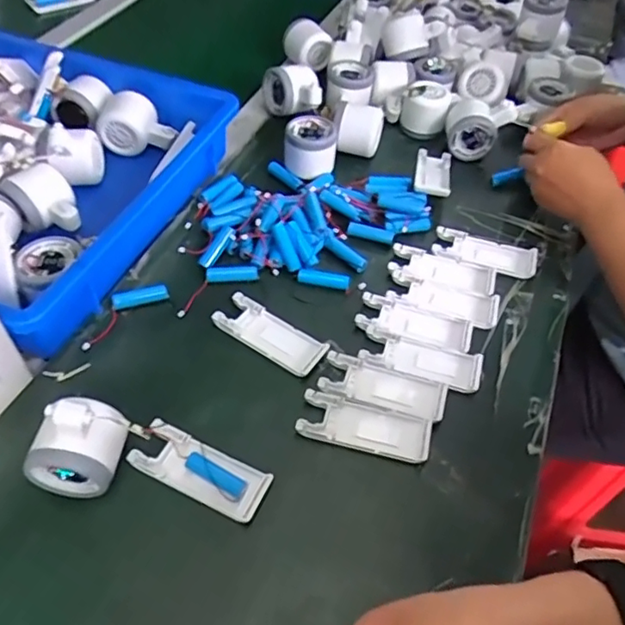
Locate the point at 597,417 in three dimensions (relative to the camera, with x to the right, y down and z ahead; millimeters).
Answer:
(357, 131, 717)

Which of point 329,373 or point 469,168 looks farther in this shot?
point 469,168

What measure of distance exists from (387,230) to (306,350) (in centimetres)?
18.4

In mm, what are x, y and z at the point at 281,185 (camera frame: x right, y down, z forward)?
(-37, -148, 668)

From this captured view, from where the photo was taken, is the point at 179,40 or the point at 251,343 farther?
the point at 179,40

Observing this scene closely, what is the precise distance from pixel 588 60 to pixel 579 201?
0.355m

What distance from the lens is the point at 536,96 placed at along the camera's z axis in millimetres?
755

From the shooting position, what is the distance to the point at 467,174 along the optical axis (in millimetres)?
713

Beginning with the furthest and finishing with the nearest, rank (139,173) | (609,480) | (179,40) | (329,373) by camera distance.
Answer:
1. (179,40)
2. (609,480)
3. (139,173)
4. (329,373)

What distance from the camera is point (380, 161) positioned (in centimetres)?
72.8

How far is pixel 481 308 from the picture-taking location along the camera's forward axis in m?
0.554

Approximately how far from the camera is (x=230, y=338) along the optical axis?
520mm

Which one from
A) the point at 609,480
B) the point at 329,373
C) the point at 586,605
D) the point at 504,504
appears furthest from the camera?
the point at 609,480

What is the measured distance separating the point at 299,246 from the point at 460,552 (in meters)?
0.309

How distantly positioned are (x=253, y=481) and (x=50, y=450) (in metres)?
0.143

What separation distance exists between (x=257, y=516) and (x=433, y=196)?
0.404 meters

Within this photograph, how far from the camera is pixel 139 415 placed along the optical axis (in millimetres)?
453

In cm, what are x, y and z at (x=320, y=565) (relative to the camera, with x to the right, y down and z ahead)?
(0.6, 17.8, 40.3)

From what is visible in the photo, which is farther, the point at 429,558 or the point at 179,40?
the point at 179,40

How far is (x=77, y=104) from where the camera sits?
664 millimetres

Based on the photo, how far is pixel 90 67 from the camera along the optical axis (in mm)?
679

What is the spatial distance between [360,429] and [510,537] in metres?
0.135

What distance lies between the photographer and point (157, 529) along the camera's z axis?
1.350ft
